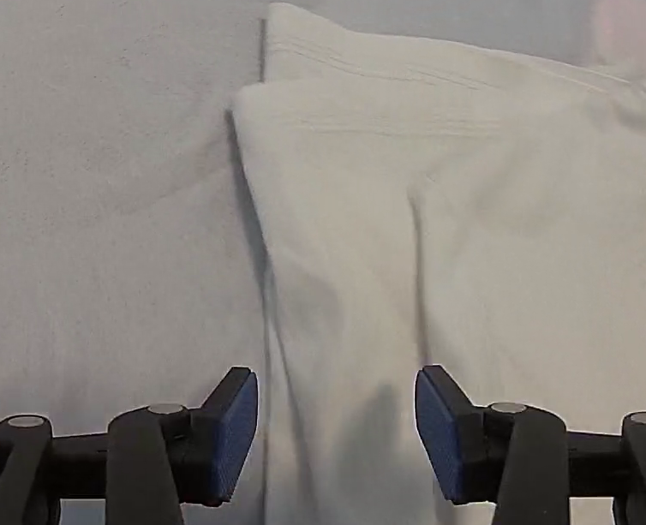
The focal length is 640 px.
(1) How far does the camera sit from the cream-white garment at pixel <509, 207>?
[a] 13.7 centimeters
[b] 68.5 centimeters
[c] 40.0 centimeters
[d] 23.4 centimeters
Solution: [d]
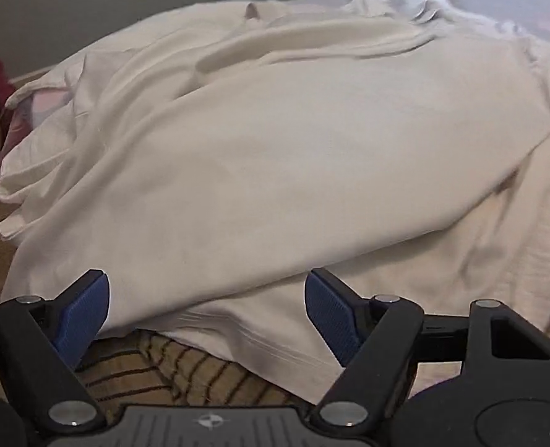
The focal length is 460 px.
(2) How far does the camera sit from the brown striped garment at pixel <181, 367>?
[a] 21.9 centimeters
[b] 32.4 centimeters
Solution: [a]
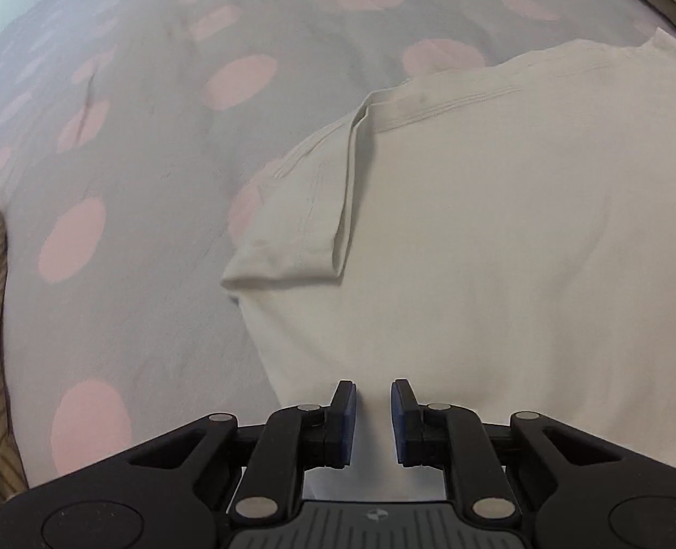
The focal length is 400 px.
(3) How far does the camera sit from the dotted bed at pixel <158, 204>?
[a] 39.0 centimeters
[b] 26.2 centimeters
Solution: [b]
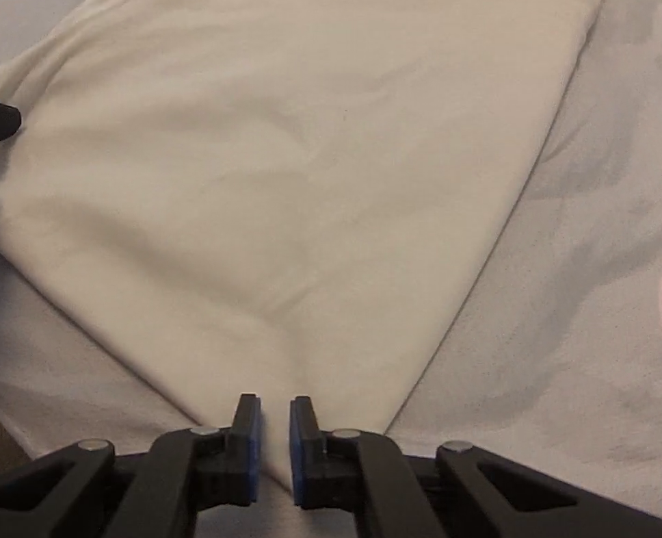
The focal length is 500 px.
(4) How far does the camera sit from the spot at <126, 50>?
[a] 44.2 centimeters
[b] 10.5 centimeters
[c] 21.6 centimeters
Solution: [c]
